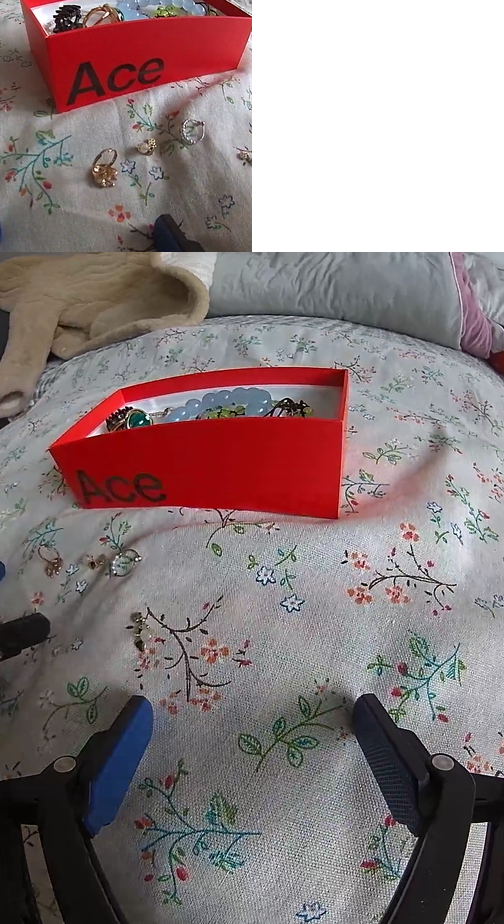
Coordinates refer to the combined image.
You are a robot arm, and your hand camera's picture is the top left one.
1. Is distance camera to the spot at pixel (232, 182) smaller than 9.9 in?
Yes
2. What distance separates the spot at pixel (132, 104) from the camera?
Approximately 6.2 in
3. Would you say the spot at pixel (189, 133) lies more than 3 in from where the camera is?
Yes
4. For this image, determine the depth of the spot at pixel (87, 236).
Approximately 3.9 in
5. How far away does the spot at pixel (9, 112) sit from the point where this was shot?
Approximately 5.5 in
